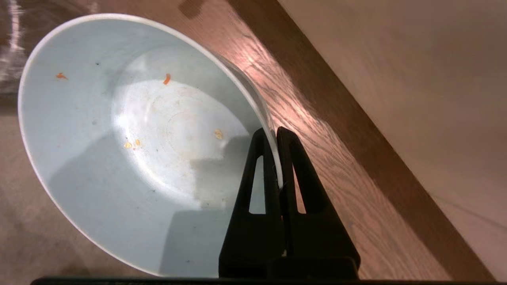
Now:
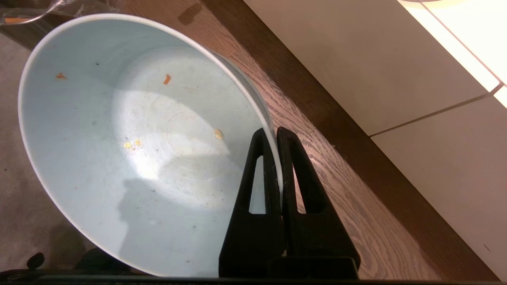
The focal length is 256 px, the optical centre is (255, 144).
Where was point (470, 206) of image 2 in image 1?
out of view
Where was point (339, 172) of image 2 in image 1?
[376, 211]
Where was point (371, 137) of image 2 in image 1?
[430, 199]
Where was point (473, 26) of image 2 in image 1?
out of view
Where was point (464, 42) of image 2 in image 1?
out of view
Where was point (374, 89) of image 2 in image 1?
[467, 187]
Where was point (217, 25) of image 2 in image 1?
[234, 20]
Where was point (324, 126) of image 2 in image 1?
[363, 158]
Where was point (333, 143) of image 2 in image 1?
[373, 178]
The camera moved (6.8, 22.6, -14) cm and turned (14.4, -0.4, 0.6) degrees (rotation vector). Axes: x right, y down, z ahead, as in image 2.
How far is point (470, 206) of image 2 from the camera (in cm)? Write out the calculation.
Match in image 1: out of view, so can't triangulate
Depth ≈ 44.7 cm
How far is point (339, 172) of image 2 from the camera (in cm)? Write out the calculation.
Match in image 1: (376, 211)
Lens distortion: small
Corrected for the turn = (376, 211) rotated by (-14.4, 0.4, -0.6) degrees = (392, 285)
Shift in y = 285 - 172 = 113 px
Pixels from centre = 285 - 144 = 141 px
Depth = (focal length · move down - pixels from centre · move ahead) / shift = (256 · 22.6 - 141 · (-14)) / 113 = (5785.6 - (-1974)) / 113 = 7759.6 / 113 = 68.7 cm
